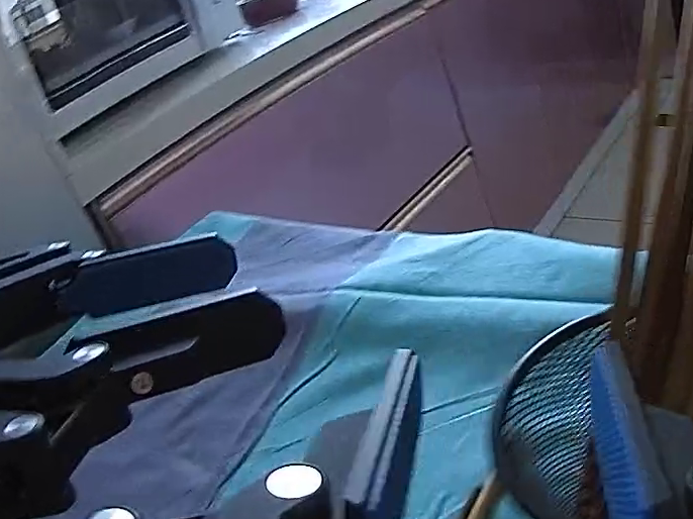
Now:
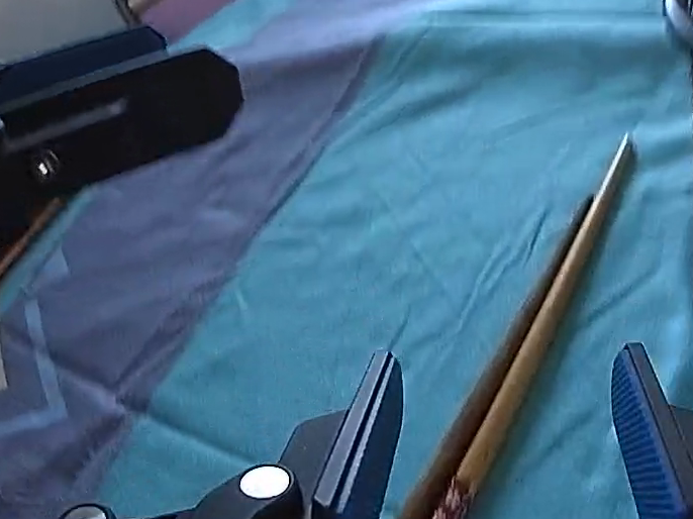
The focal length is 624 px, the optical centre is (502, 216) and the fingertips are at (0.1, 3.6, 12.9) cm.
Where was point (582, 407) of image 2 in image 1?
out of view
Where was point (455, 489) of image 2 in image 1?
out of view
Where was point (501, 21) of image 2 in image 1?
[421, 298]
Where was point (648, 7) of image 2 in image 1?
[546, 285]
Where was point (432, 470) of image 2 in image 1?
out of view
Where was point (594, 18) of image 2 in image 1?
[498, 302]
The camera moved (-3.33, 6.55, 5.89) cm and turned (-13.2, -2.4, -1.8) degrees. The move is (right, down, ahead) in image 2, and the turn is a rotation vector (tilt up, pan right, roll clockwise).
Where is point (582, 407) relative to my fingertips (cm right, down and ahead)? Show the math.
Match in image 1: out of view, so can't triangulate
Depth ≈ 17.2 cm
Right of the camera ≈ 2.3 cm
Down from the camera ≈ 5.5 cm
Offset = (right, down, depth) − fingertips = (2.3, 5.5, 17.2) − (0.1, 3.6, 12.9) = (2.2, 1.9, 4.3) cm
Is that point where the fingertips would close? no
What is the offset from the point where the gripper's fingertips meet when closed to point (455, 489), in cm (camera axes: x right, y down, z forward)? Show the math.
Match in image 1: out of view, so can't triangulate
Depth ≈ 15.4 cm
Right of the camera ≈ -1.2 cm
Down from the camera ≈ 7.2 cm
Offset = (right, down, depth) − fingertips = (-1.2, 7.2, 15.4) − (0.1, 3.6, 12.9) = (-1.3, 3.6, 2.5) cm
Is that point where the fingertips would close? no
